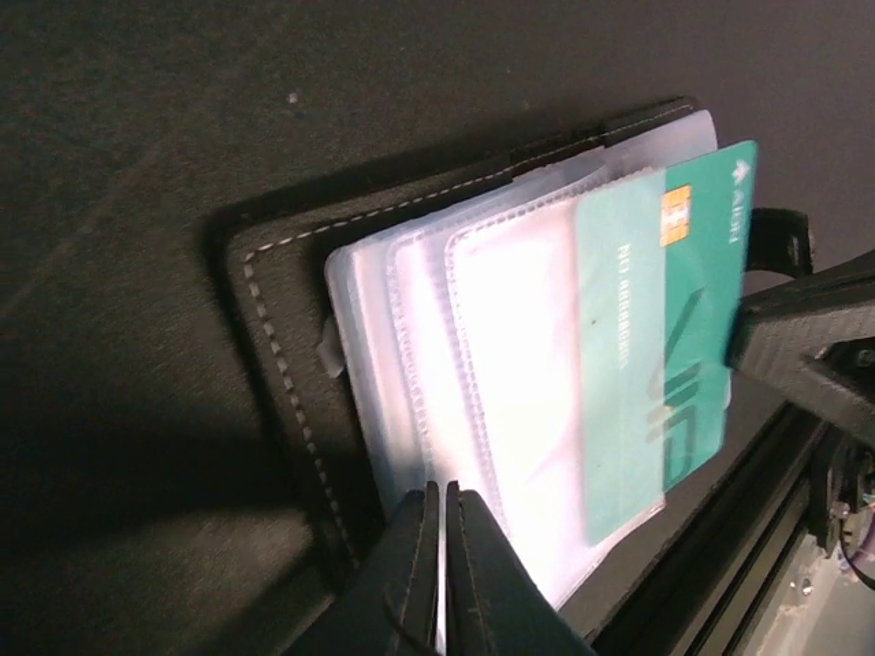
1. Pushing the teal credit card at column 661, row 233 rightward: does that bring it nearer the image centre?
No
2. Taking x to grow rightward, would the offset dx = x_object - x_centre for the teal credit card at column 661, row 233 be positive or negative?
Positive
